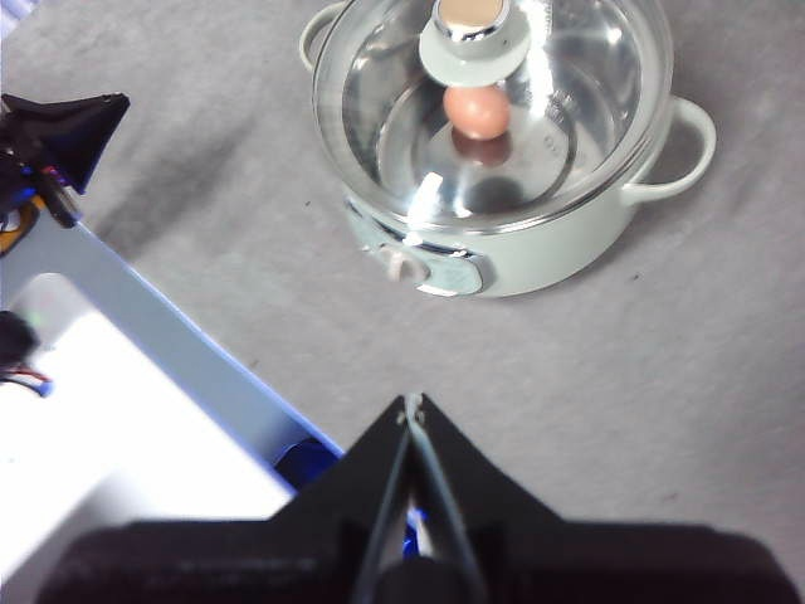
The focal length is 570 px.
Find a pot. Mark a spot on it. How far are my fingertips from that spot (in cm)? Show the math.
Where the fingertips would meet: at (411, 409), depth ~ 13.4 cm
Pot: at (528, 264), depth ~ 39.1 cm
Ahead = object depth - fingertip depth = 39.1 - 13.4 = 25.7 cm
Right of the fingertips ~ 8.0 cm
Down from the fingertips ~ -5.0 cm
Total distance = sqrt(ahead**2 + right**2 + down**2) = sqrt(25.7**2 + 8.0**2 + (-5.0)**2) = 27.4 cm
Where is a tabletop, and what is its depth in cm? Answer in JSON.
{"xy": [654, 378], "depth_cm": 43.3}
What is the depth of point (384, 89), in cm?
47.2
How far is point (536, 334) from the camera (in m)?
0.461
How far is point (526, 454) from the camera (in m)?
0.433
